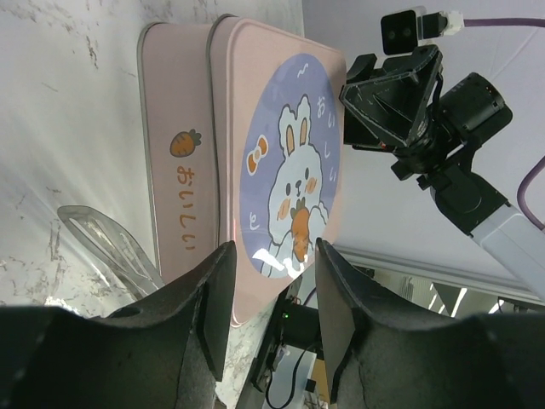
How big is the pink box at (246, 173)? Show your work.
Real size ~ 17.7 cm
Opposite edges: (240, 18), (252, 315)
Apparent size = sqrt((252 - 240)**2 + (315 - 18)**2) = 297 px
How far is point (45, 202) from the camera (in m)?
0.140
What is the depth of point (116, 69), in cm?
16.3
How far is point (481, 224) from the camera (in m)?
0.370
